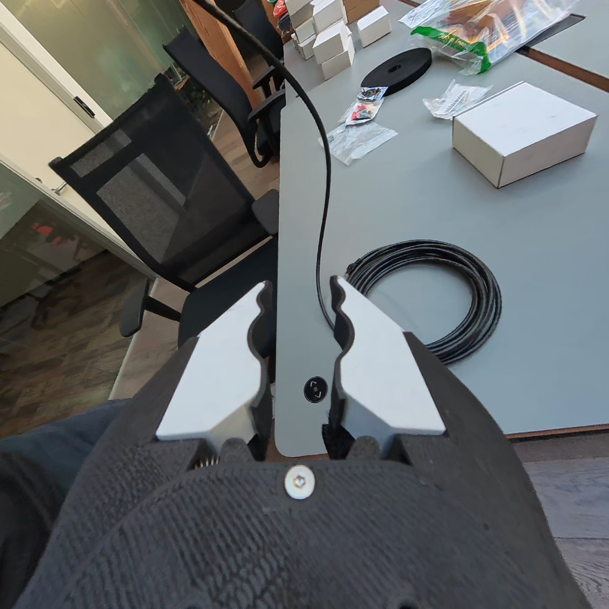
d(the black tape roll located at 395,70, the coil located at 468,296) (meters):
0.74
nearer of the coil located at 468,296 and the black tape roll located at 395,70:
coil
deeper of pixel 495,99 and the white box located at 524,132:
pixel 495,99
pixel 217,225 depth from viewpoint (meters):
0.88
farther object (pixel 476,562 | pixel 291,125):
pixel 291,125
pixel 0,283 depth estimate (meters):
3.13
